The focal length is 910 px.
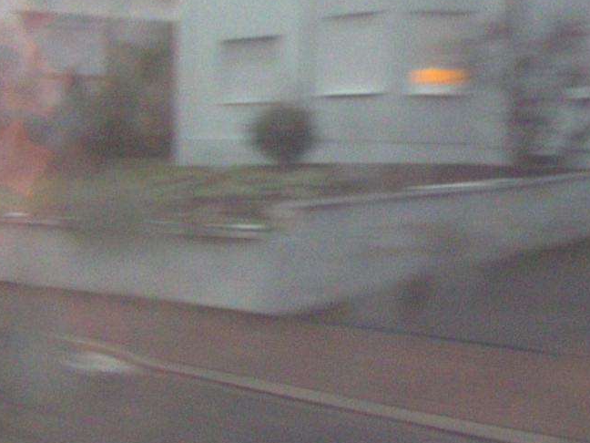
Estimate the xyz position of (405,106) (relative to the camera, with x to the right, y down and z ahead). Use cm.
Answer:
(172, -173, 1390)

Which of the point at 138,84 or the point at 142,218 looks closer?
the point at 142,218

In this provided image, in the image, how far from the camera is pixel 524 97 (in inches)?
548

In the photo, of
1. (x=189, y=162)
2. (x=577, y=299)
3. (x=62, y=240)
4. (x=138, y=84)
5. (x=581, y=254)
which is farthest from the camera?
(x=138, y=84)

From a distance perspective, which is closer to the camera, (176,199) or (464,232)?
(464,232)

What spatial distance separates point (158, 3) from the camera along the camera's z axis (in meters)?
26.7

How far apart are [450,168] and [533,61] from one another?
3.40 m

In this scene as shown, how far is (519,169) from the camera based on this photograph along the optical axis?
39.5 ft

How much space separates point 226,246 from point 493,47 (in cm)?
580

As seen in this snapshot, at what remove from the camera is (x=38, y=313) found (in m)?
10.1

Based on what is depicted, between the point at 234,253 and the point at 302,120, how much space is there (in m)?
3.59

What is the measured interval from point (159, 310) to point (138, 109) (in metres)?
10.6

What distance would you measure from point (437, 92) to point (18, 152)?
11.2 metres

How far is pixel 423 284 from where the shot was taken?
9.93 meters

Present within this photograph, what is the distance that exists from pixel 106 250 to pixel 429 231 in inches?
161

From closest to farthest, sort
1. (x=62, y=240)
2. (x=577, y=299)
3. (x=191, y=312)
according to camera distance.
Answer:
(x=577, y=299) → (x=191, y=312) → (x=62, y=240)

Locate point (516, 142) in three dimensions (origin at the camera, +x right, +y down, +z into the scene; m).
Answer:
(3.41, -1.17, 13.55)

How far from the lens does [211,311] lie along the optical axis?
9715 mm

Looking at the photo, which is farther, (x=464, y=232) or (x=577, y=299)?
(x=464, y=232)

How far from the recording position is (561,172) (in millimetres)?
12140

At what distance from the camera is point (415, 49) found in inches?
547

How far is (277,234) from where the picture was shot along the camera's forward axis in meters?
9.60

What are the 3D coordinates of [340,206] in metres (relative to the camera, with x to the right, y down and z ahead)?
(0.52, -0.16, 10.03)
